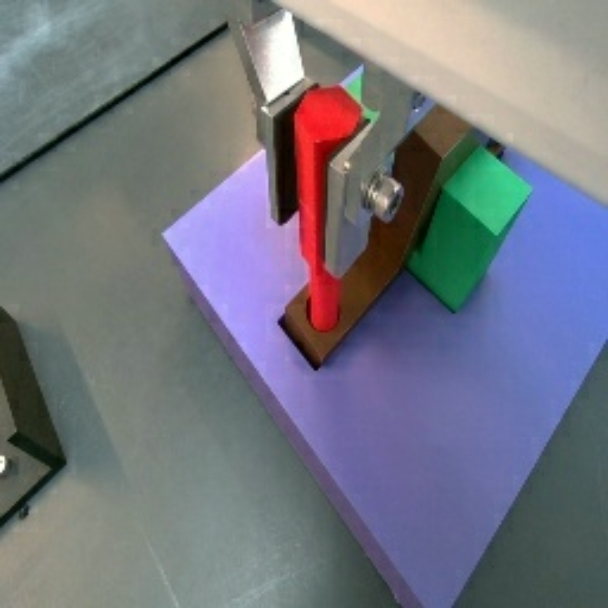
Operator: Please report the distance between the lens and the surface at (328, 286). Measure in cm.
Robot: 17.2 cm
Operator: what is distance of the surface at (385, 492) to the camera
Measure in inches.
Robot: 6.8 in
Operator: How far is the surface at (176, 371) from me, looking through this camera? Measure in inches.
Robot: 10.7 in
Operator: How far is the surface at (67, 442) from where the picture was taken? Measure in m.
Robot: 0.256 m
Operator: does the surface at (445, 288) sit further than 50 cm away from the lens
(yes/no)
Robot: no
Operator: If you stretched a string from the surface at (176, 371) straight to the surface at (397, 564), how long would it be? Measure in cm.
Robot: 18.0 cm
